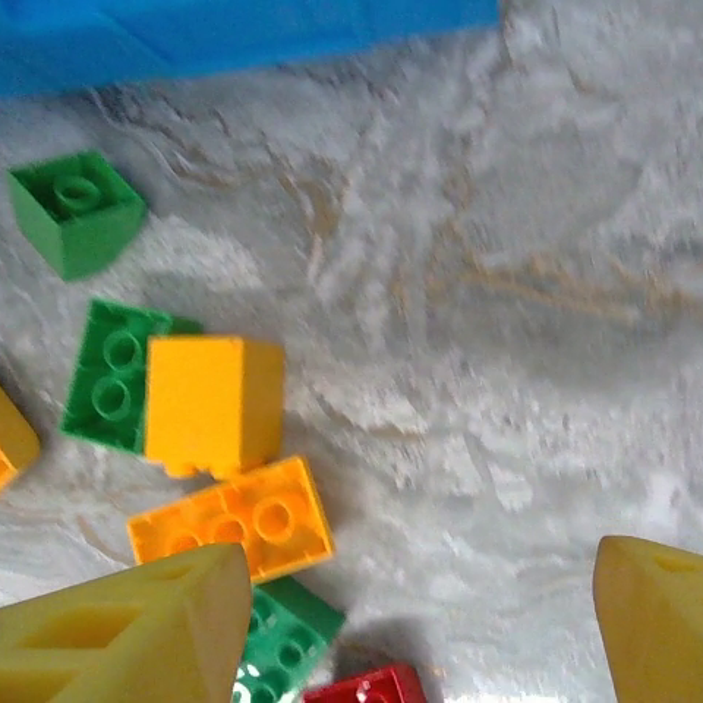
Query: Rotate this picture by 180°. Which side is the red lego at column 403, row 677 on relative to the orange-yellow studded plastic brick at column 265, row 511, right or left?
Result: Left
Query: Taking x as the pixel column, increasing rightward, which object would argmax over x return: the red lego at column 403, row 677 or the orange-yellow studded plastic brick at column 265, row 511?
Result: The red lego
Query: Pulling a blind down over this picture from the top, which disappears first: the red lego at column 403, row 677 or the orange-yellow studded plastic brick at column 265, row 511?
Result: The orange-yellow studded plastic brick
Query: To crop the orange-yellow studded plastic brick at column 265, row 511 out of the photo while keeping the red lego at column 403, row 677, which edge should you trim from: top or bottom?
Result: Top
